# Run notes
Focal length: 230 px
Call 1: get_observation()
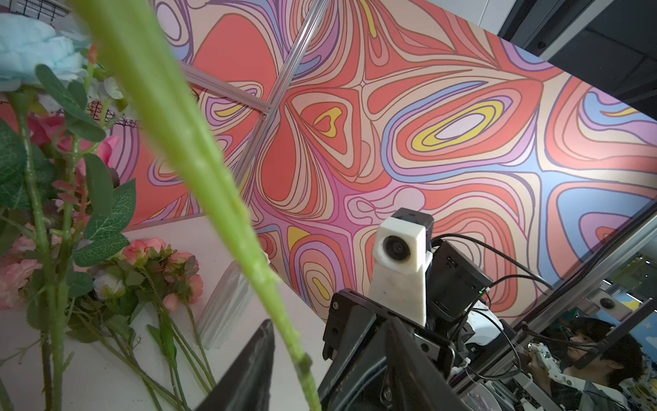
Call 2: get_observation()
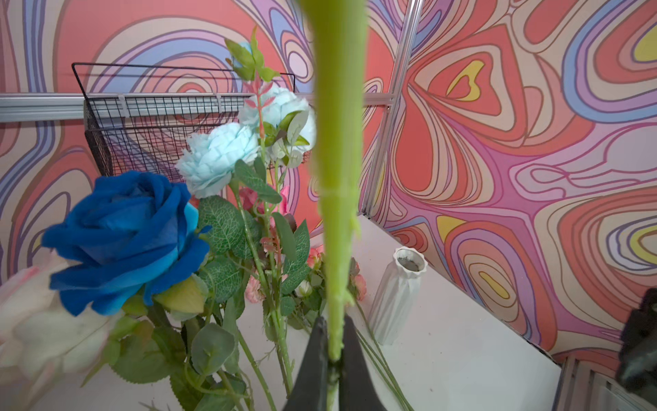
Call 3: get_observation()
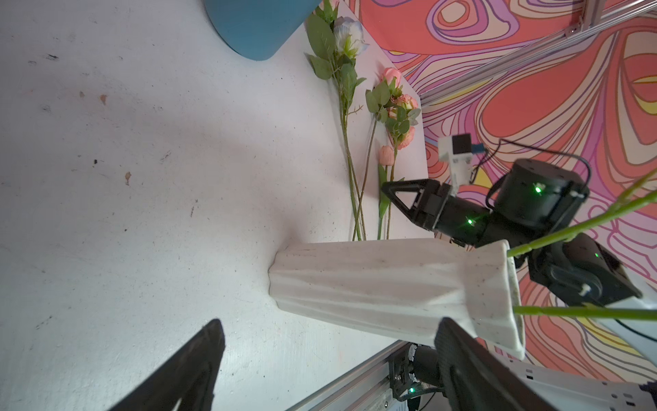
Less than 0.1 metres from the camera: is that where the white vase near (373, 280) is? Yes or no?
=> No.
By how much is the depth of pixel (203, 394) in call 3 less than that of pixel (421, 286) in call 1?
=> 0.098 metres.
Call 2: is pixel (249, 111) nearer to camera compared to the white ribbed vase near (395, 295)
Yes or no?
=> Yes.
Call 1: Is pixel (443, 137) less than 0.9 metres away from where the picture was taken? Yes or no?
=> Yes.
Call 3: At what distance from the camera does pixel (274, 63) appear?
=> 0.343 metres.
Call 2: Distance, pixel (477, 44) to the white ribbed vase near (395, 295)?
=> 0.622 metres.
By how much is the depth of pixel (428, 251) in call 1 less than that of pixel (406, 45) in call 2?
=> 0.531 metres.
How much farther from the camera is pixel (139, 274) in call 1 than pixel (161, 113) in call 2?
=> 0.110 metres.
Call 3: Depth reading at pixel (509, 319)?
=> 0.131 metres.
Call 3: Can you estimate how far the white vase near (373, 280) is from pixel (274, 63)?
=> 0.321 metres.
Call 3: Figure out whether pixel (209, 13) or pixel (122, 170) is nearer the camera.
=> Pixel (122, 170).
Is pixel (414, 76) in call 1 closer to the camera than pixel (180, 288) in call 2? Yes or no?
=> No.
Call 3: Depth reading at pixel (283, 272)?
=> 0.264 metres.
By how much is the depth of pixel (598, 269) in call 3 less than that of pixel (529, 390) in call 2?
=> 0.263 metres.
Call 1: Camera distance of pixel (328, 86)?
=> 0.771 metres.
